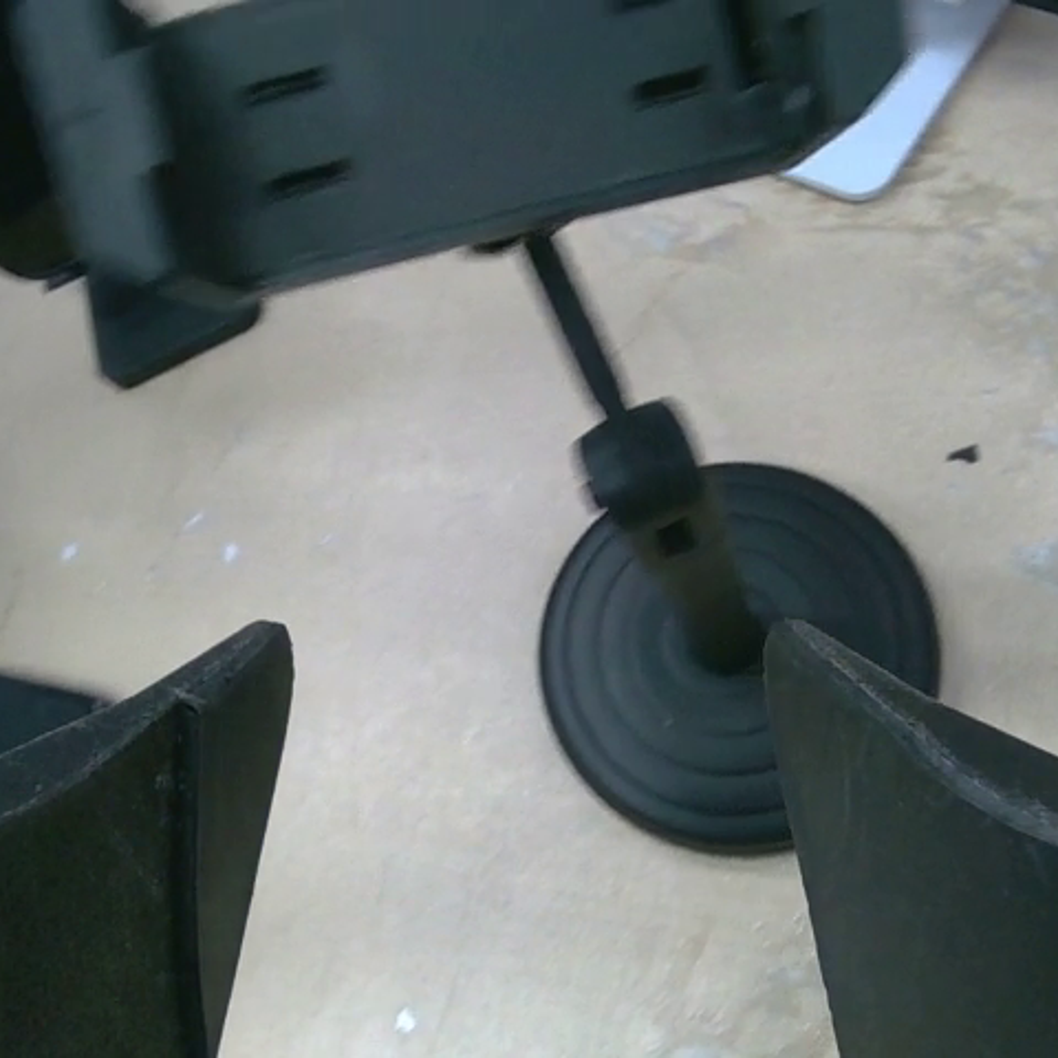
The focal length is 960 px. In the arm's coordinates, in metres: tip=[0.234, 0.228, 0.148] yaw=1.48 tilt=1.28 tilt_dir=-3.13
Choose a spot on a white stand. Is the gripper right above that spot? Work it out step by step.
White stand: at (854, 166)
Going straight down, the gripper lands at: (674, 757)
Gap right in the image ≈ 0.067 m
Gap up in the image ≈ 0.186 m
Image right, in the arm's axes = (cos(yaw), sin(yaw)) = (cos(1.48), sin(1.48)) = (0.091, 0.996)
Image up, in the arm's axes = (-sin(yaw), cos(yaw)) = (-0.996, 0.091)
Move = gap right × image right + gap up × image up = 0.067 × (0.091, 0.996) + 0.186 × (-0.996, 0.091) = (-0.179, 0.084) m
Target = tip + move = (0.234, 0.228) + (-0.179, 0.084) = (0.055, 0.312) m
Length of the move = √((-0.179)² + 0.084²) = 0.198 m
Lined up (within 0.02 m)? 0.198 ≥ 0.02, so no
